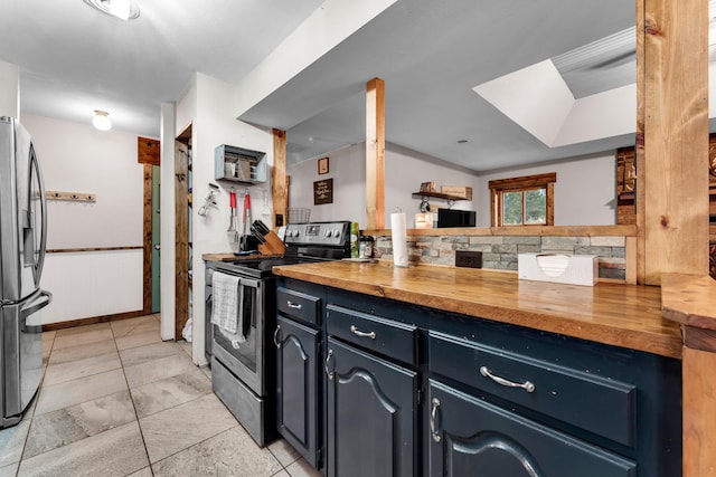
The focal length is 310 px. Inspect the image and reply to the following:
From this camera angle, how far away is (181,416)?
5.87ft

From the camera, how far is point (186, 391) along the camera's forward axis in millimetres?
2066

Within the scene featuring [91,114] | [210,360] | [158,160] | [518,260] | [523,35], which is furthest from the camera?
[158,160]

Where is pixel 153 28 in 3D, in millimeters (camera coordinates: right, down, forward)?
(-1256, -1294, 1890)

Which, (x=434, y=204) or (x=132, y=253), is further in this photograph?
(x=434, y=204)

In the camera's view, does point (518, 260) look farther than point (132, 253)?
No

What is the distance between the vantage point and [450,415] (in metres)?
0.80

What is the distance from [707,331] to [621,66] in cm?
273

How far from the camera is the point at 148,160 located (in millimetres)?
3828

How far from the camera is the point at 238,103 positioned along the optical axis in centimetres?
251

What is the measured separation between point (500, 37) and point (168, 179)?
2962mm

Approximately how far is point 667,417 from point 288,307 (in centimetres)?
122

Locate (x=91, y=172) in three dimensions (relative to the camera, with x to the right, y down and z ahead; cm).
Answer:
(-303, -75, 349)

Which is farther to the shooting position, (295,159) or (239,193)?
(295,159)

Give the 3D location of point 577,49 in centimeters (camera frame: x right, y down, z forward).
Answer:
(147, -126, 205)

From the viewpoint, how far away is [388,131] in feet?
11.2

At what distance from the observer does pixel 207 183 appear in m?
2.45

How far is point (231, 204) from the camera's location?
2.57 meters

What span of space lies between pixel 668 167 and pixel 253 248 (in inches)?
96.0

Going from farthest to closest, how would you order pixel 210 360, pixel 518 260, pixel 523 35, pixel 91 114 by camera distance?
pixel 91 114
pixel 210 360
pixel 523 35
pixel 518 260

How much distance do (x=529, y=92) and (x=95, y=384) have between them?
4147 mm

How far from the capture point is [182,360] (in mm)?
2564

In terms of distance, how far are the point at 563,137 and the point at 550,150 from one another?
1.18 ft
